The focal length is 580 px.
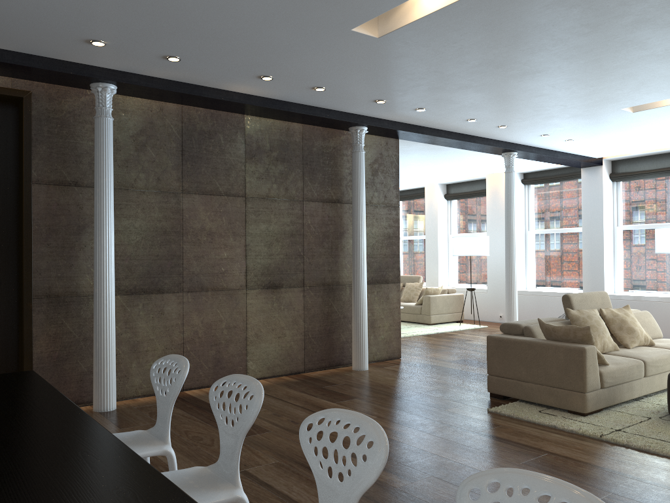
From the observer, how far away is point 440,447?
407 centimetres

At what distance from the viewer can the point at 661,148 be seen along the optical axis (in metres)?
9.02

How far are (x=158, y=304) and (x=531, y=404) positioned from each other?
363cm

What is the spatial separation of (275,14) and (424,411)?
3391mm

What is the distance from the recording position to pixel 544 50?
15.4 feet

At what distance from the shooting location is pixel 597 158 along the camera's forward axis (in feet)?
32.5

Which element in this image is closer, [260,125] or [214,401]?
[214,401]

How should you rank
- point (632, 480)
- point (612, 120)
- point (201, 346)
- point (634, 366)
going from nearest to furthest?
point (632, 480)
point (634, 366)
point (201, 346)
point (612, 120)

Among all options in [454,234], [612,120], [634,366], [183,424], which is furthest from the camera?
[454,234]

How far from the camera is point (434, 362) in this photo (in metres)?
7.36

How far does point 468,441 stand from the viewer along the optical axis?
4.18 metres

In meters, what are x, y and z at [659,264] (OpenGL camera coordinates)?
(5.35, -0.22, -9.56)

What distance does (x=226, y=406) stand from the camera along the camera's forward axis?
2407mm

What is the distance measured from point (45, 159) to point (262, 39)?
227cm

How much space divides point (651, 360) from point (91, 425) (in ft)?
16.6

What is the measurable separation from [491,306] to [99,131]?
29.0 feet

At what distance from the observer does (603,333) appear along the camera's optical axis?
18.5ft

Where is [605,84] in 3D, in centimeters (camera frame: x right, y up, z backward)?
(264, 162, -565)

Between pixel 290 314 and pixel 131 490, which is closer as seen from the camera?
pixel 131 490

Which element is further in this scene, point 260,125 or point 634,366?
point 260,125

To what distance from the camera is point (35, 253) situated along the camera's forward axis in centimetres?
507

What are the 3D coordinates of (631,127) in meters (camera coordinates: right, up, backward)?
(3.85, 1.61, -7.54)

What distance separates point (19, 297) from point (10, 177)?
107 centimetres
